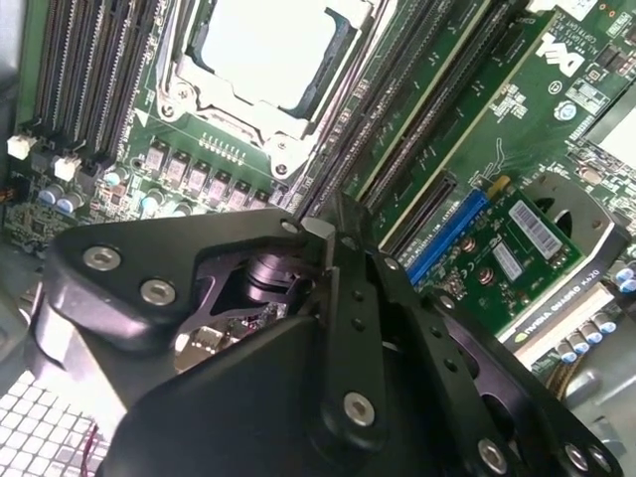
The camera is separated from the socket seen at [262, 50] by 152 mm.
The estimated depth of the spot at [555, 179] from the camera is 149 mm.
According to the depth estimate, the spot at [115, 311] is 67 mm from the camera.
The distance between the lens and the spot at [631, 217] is 187 mm.
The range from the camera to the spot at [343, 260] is 118 mm.
